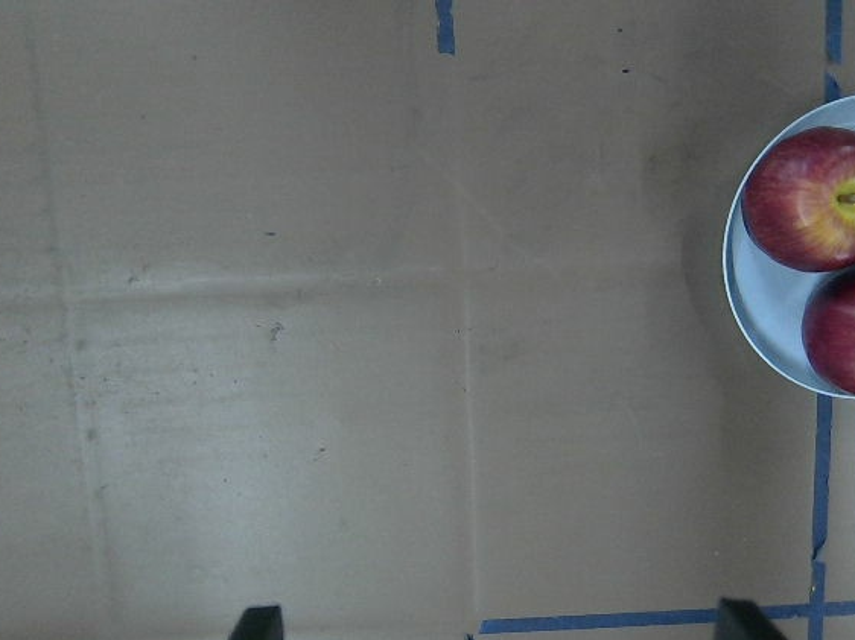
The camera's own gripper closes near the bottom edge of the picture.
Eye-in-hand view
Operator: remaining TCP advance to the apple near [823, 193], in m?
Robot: approx. 0.224 m
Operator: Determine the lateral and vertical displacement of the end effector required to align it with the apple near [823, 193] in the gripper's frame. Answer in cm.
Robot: right 18.5 cm and up 12.6 cm
